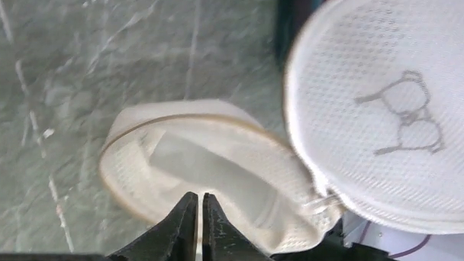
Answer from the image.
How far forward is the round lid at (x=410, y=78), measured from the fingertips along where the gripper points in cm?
Close to 6.2 centimetres.
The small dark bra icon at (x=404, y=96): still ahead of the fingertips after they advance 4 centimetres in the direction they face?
yep
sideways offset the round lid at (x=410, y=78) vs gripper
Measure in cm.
Just about 10.9 centimetres to the right.
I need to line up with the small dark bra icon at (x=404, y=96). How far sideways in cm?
Probably 10.9 centimetres to the right.
